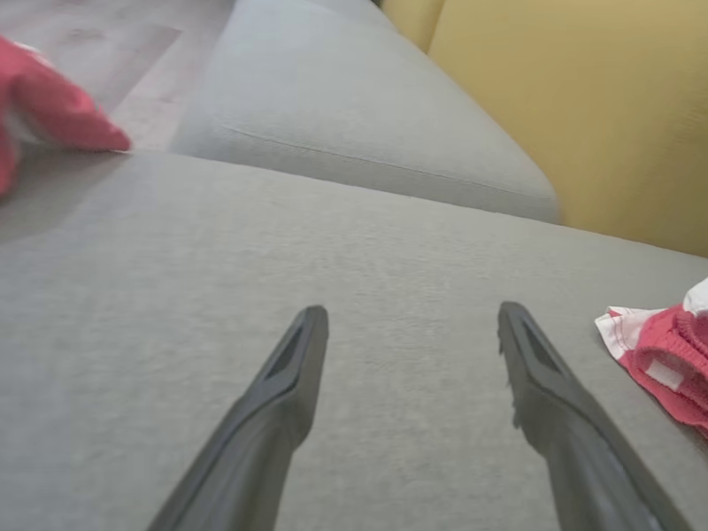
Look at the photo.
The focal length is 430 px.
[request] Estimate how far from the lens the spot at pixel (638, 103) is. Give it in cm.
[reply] 58.2 centimetres
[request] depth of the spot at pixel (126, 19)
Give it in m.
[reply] 1.993 metres
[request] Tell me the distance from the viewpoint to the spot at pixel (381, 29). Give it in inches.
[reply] 52.7 inches
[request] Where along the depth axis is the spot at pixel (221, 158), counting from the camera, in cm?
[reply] 52.4 centimetres
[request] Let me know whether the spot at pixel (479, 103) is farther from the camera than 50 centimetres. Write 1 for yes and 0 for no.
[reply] 1
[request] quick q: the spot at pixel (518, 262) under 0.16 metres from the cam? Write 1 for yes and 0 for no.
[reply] 0
